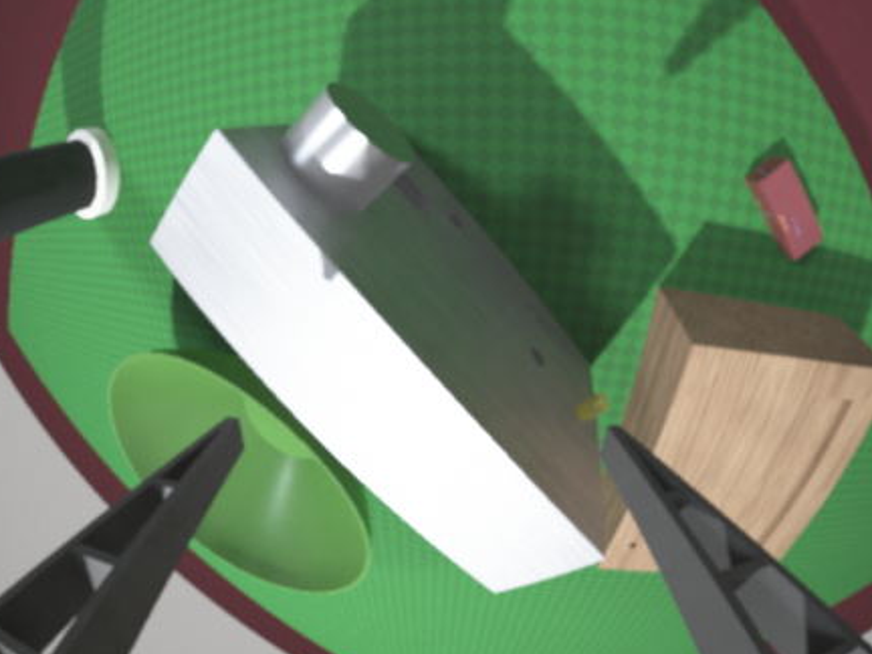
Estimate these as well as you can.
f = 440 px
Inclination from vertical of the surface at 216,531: 24 degrees
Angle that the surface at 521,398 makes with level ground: 90 degrees
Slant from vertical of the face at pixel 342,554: 29 degrees
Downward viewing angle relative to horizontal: 61 degrees
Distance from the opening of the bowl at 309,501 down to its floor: 0.104 m
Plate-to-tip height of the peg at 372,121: 0.026 m
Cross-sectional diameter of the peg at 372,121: 0.041 m
